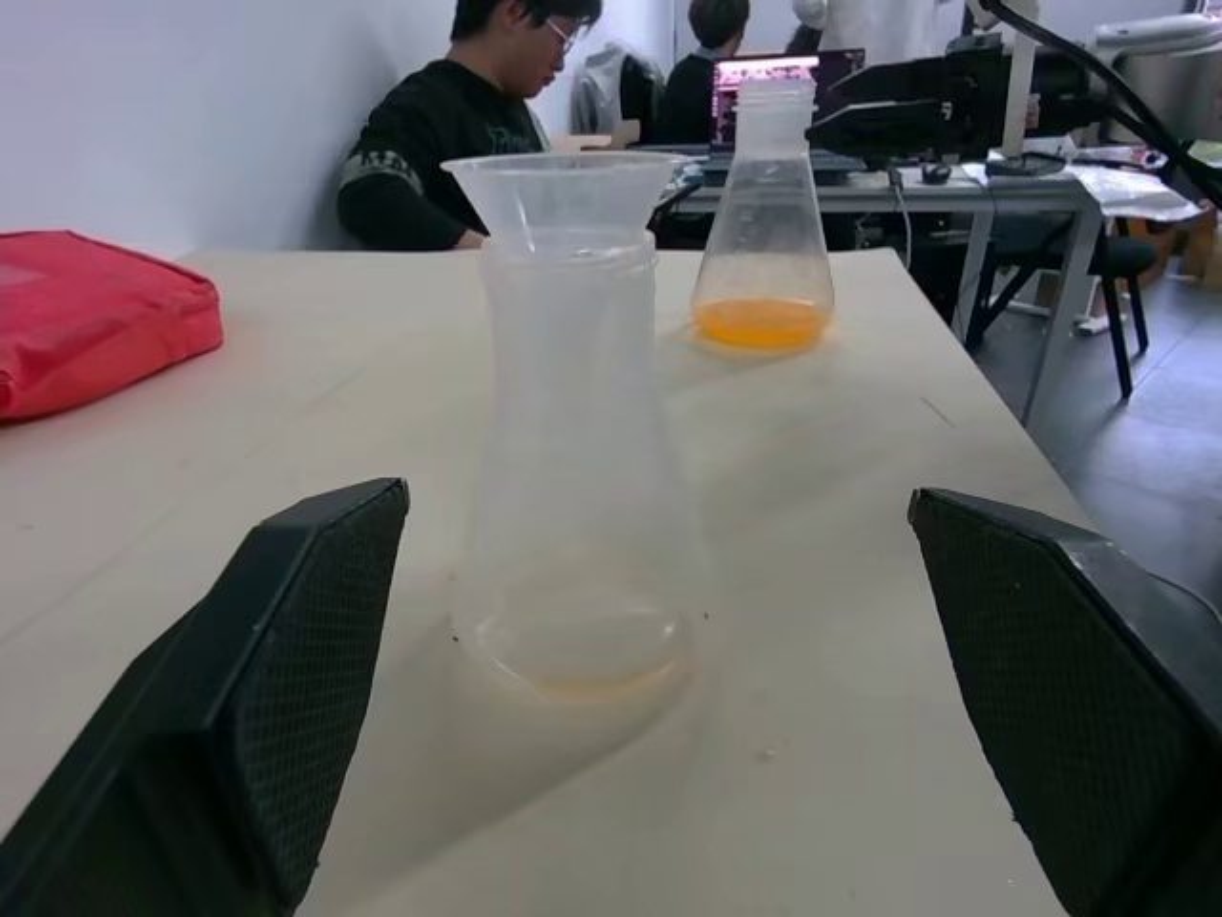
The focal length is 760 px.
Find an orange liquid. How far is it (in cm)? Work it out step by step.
Pixel: (760, 323)
Endpoints: (697, 324), (827, 324)
Size in the image = 827 - 697 = 130 px
Actual size ~ 8.9 cm
Depth = focal length * actual size / size in the image = 760 * 8.9 / 130 = 52.0 cm
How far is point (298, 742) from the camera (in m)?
0.067
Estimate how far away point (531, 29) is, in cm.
111.0
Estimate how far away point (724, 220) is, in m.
0.485
